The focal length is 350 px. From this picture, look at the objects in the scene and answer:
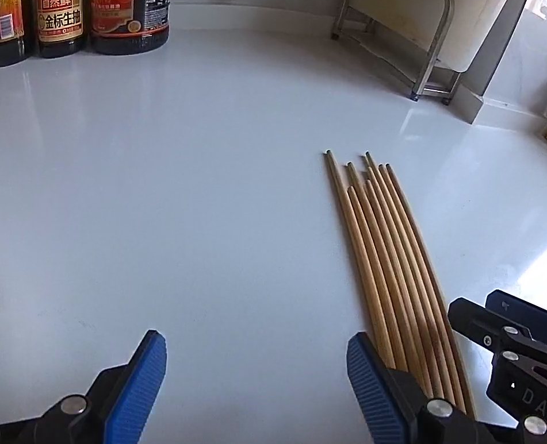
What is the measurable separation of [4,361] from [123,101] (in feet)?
0.783

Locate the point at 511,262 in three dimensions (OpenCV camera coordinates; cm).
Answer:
(20.0, 3.0, 24.5)

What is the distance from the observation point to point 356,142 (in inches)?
11.96

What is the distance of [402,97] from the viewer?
413 mm

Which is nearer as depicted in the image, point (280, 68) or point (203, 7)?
point (280, 68)

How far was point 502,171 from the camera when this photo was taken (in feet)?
1.162

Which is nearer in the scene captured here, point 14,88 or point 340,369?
point 340,369

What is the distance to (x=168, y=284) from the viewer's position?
0.564ft

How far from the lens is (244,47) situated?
419 mm

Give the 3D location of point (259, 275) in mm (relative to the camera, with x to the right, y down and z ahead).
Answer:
(-7, 29, 187)

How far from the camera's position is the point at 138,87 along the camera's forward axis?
0.305 m

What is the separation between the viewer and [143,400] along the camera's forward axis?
87 mm

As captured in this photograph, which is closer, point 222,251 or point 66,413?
point 66,413

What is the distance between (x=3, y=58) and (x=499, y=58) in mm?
637

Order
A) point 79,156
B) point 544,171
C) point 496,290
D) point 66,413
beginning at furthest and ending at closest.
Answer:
point 544,171
point 79,156
point 496,290
point 66,413

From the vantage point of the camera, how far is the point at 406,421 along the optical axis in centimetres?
6.9

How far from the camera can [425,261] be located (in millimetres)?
217

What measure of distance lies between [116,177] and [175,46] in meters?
0.261

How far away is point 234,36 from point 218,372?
0.451 m

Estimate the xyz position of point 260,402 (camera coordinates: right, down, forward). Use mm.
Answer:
(-5, 79, 140)

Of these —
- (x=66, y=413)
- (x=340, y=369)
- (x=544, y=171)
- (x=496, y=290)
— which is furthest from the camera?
(x=544, y=171)

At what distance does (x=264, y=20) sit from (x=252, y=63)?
158mm

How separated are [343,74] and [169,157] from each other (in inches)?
11.08
